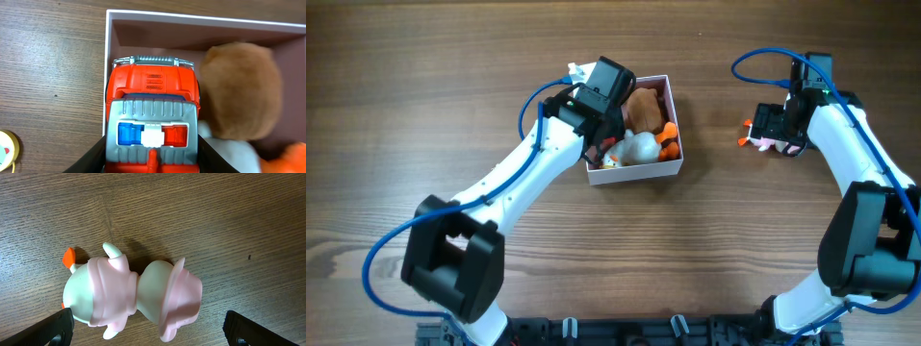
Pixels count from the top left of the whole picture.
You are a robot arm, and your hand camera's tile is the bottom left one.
The gripper tips — how far from the pink-and-white duck toy @ (129, 298)?
a: 1.1 in
b: 4.6 in
c: 2.8 in
d: 1.7 in
-> a
